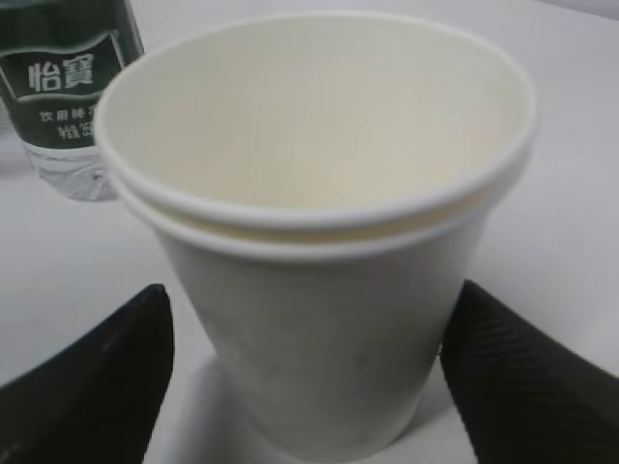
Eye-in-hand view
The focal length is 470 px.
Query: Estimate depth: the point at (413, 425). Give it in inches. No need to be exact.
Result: Maybe 5 in.
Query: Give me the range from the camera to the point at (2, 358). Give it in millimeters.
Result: Approximately 149 mm.
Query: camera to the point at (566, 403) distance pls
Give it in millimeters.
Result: Roughly 70 mm.
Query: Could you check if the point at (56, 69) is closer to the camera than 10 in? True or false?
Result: True.
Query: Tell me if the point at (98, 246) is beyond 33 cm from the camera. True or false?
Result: False.
